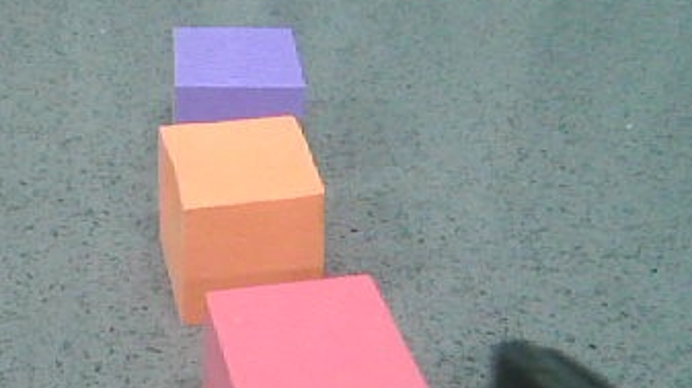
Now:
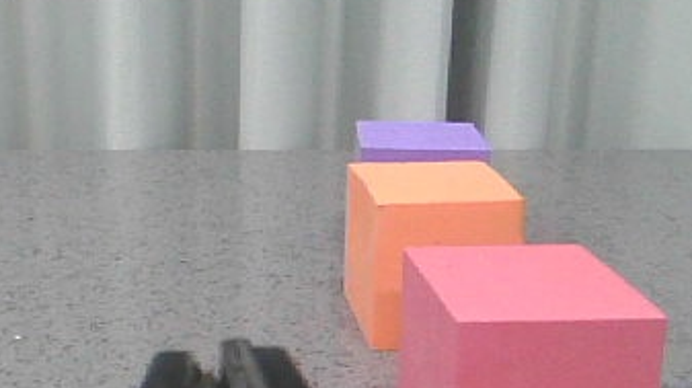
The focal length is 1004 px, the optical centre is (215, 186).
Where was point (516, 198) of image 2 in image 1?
[318, 189]
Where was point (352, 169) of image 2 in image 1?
[163, 135]
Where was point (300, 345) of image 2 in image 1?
[114, 323]
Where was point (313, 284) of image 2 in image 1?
[129, 224]
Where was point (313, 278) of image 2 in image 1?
[130, 214]
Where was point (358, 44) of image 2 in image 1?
out of view
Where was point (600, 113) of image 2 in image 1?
out of view
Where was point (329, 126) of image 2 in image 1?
out of view
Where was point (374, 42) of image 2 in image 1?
out of view
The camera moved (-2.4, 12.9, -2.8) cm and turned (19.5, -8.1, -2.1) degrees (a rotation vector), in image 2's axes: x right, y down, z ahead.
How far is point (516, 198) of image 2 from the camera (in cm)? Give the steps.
In image 1: (318, 189)
Lens distortion: small
Without the rotation = (318, 189) rotated by (-19.5, 8.1, 2.1) degrees = (470, 557)
Shift in y = 557 - 198 = 359 px
Pixels from centre = 557 - 186 = 371 px
Depth = (focal length × move down - pixels from centre × move ahead) / shift = (1004 × 12.9 - 371 × (-2.8)) / 359 = (12951.6 - (-1038.8)) / 359 = 13990.4 / 359 = 39.0 cm
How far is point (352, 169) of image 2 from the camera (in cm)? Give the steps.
In image 1: (163, 135)
Lens distortion: small
Without the rotation = (163, 135) rotated by (-19.5, 8.1, 2.1) degrees = (303, 487)
Shift in y = 487 - 169 = 318 px
Pixels from centre = 487 - 186 = 301 px
Depth = (focal length × move down - pixels from centre × move ahead) / shift = (1004 × 12.9 - 301 × (-2.8)) / 318 = (12951.6 - (-842.8)) / 318 = 13794.4 / 318 = 43.4 cm
